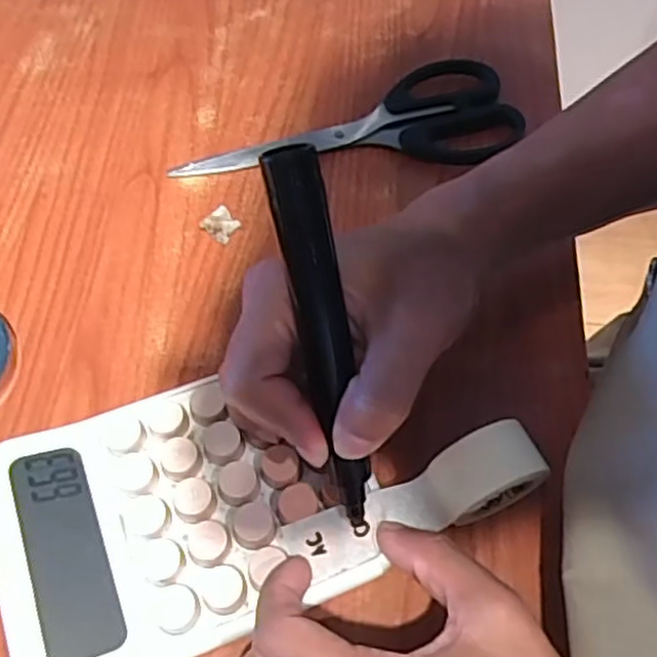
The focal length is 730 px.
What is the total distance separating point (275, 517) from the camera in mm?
301

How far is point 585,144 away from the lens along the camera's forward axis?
305mm

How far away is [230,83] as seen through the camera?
0.466 meters

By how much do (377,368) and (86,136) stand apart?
0.280 meters

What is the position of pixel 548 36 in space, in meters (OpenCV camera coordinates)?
(0.142, -0.189, 0.476)

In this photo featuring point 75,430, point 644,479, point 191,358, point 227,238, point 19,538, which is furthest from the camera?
point 227,238

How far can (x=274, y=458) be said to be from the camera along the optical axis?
0.999 ft

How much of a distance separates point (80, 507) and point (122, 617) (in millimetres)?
50

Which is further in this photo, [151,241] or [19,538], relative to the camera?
[151,241]

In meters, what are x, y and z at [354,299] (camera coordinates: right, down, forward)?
(0.009, -0.010, 0.262)

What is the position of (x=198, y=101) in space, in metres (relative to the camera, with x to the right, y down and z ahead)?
(-0.081, -0.140, 0.455)

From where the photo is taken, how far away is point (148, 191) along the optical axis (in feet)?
1.369

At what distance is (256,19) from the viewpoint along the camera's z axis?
19.41 inches

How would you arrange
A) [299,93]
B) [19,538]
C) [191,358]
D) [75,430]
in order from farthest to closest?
[299,93] → [191,358] → [75,430] → [19,538]

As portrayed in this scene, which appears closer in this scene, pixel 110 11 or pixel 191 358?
pixel 191 358

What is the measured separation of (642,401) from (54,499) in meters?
0.234

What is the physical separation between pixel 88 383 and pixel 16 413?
35mm

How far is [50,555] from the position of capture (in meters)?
0.290

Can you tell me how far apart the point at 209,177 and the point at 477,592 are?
0.898 ft

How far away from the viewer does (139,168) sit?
16.71 inches

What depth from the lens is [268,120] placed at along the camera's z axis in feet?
1.469

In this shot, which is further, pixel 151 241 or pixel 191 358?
pixel 151 241

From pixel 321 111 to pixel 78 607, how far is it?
1.024 feet
